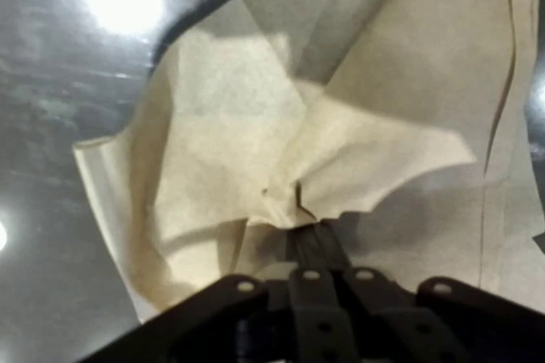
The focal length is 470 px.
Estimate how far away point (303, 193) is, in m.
0.160
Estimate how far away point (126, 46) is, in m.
0.151
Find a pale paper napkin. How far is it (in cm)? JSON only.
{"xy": [329, 108], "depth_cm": 15.1}
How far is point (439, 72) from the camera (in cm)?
14.5
